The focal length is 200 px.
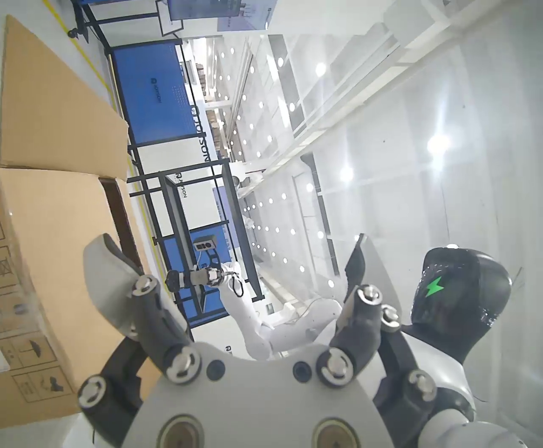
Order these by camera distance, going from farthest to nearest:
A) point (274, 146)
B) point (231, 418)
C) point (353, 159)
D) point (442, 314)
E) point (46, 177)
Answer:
point (274, 146), point (353, 159), point (442, 314), point (46, 177), point (231, 418)

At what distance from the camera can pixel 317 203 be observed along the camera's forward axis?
568.4 centimetres

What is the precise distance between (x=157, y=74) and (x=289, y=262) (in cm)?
569.0

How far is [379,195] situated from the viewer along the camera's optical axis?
4.76m

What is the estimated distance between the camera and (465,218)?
3835 millimetres

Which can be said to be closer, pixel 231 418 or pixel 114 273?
pixel 231 418

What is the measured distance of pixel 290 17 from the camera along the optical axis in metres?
2.88

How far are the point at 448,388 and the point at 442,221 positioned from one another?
5138mm

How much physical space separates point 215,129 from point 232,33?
8.675 feet

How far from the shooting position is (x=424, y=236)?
4.29 metres

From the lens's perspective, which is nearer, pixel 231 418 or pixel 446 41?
pixel 231 418

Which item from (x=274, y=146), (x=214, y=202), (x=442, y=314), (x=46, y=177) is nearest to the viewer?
(x=46, y=177)

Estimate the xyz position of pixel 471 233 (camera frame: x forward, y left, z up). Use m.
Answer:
(3.767, -4.207, -0.108)

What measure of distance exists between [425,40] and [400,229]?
3.61 metres

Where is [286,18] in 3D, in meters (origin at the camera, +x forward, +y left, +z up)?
(2.889, -0.406, 3.176)

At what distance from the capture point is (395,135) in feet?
14.09

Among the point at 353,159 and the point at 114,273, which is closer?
the point at 114,273

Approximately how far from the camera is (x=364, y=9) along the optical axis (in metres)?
2.97

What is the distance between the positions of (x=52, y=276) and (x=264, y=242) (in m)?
7.00

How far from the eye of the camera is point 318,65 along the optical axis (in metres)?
4.42

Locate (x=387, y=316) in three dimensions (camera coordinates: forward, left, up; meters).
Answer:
(0.080, -0.051, -0.036)

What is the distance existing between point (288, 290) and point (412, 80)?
6.15m

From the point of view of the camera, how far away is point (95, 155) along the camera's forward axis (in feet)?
0.89
